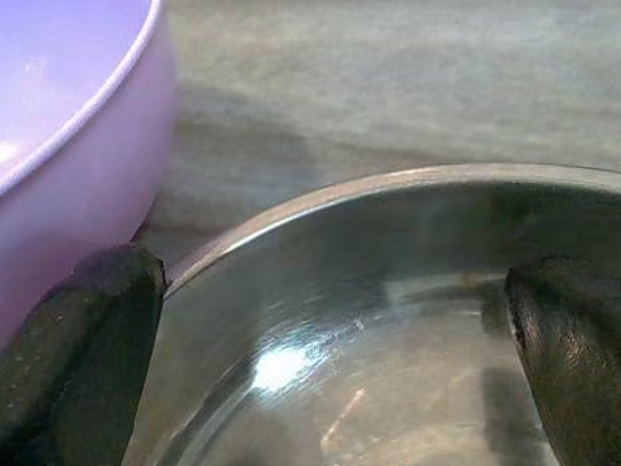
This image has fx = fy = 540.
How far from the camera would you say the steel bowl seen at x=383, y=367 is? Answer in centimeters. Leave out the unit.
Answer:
11.4
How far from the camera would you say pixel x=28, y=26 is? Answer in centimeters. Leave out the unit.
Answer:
15.6
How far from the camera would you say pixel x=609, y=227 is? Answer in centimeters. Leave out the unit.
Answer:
10.6
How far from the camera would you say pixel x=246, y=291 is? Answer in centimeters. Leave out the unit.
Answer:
11.4
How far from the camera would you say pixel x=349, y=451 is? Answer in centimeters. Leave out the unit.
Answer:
10.7
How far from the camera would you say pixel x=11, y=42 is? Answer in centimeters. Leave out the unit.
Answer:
16.0
